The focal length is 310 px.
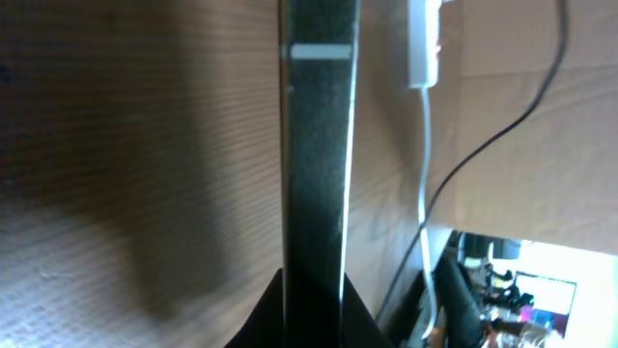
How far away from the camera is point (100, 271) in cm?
11.3

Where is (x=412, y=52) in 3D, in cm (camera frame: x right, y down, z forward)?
(12.9, -15.6, 39.8)

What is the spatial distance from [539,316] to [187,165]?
4.024 m

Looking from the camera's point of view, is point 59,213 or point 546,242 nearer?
point 59,213

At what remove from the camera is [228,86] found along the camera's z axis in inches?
6.19

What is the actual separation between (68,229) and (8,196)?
0.019 metres

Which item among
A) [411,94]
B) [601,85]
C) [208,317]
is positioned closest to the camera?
[208,317]

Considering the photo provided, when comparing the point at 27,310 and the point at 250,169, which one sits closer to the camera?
the point at 27,310

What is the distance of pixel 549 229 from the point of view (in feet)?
2.493

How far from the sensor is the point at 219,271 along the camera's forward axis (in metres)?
0.163

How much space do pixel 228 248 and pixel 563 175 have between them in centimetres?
83.1

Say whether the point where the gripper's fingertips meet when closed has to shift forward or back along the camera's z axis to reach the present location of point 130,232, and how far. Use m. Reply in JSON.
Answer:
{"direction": "forward", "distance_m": 0.027}

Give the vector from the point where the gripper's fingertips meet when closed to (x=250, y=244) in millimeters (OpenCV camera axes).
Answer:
(-34, 6, 86)

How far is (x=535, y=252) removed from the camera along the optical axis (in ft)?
10.252

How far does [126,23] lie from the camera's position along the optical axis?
11.4 cm

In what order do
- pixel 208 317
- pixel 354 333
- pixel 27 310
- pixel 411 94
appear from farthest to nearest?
pixel 411 94, pixel 208 317, pixel 27 310, pixel 354 333

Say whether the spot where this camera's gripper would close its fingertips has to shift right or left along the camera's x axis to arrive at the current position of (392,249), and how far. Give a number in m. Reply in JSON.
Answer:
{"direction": "right", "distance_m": 0.108}

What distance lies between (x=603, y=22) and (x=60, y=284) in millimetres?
901

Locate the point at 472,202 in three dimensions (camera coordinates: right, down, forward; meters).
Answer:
(0.433, 0.073, 0.840)

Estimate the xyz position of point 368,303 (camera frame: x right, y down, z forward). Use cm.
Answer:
(6.4, 14.5, 35.6)

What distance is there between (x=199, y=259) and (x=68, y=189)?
0.216 ft

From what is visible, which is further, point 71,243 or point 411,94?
point 411,94

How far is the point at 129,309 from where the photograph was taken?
124mm

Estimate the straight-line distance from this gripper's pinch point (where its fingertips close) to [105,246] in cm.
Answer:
7.8

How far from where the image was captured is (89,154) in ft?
0.352

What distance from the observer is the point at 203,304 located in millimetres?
155

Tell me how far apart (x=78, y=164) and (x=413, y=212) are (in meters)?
0.458
